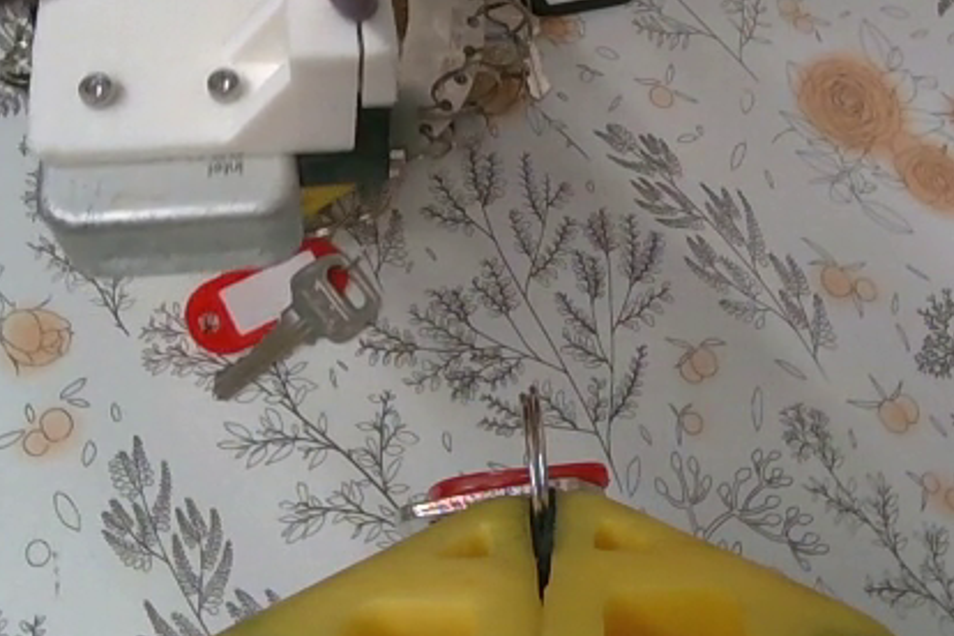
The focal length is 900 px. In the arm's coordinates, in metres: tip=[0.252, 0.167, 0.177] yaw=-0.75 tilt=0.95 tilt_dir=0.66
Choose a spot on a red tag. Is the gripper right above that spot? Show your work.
Red tag: pixel (236, 309)
Going straight down, the gripper lands at: (395, 626)
Offset right in the image ≈ -0.051 m
Offset up in the image ≈ 0.084 m
Image right, in the arm's axes = (cos(yaw), sin(yaw)) = (cos(-0.75), sin(-0.75)) = (0.732, -0.682)
Image up, in the arm's axes = (-sin(yaw), cos(yaw)) = (0.682, 0.732)
Move = offset right × image right + offset up × image up = -0.051 × (0.732, -0.682) + 0.084 × (0.682, 0.732) = (0.020, 0.096) m
New position = tip + move = (0.252, 0.167) + (0.020, 0.096) = (0.272, 0.263) m
Length of the move = √(0.020² + 0.096²) = 0.098 m
Lined up (within 0.02 m)? 0.098 ≥ 0.02, so no
